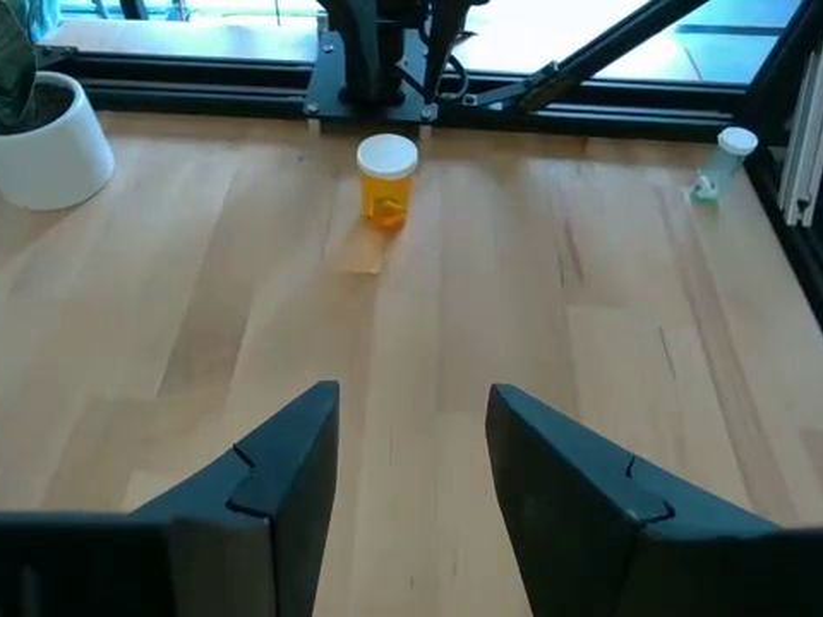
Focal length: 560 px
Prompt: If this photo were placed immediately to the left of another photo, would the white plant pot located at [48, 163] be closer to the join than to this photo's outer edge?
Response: No.

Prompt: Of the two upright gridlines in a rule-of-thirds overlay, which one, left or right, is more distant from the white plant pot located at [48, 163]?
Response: Right.

